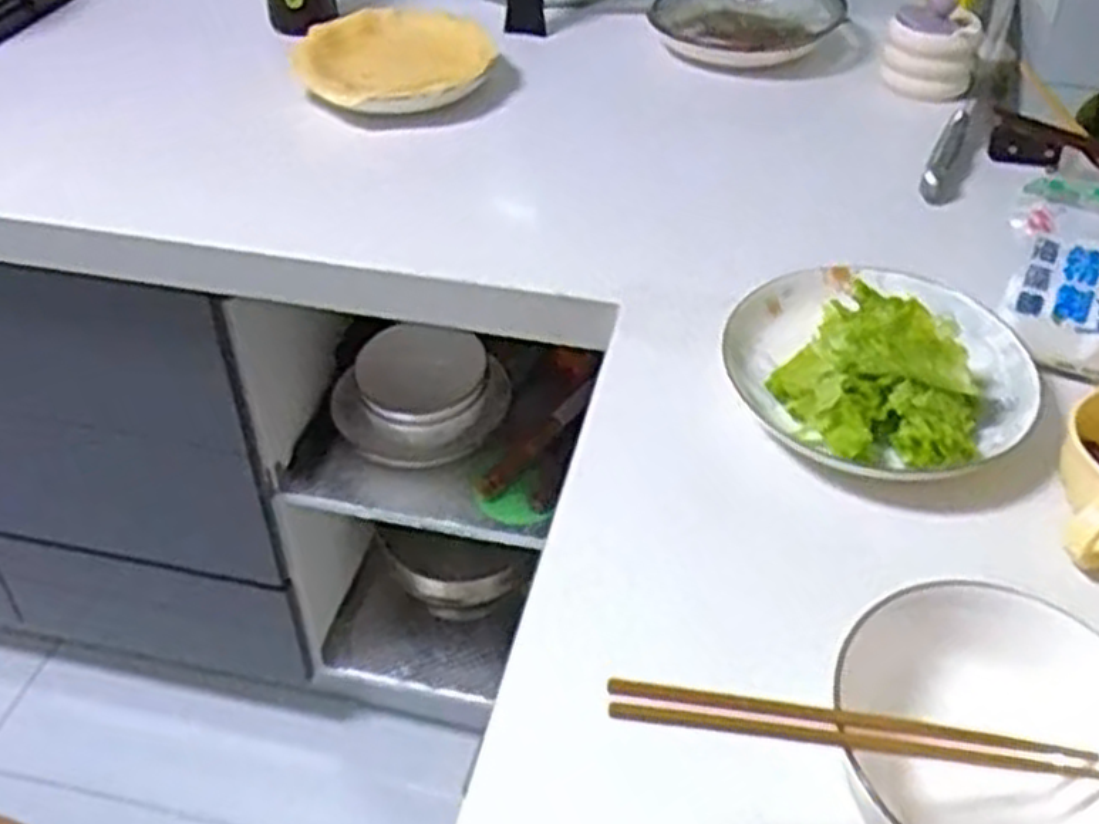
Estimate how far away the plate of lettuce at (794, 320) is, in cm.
68.8
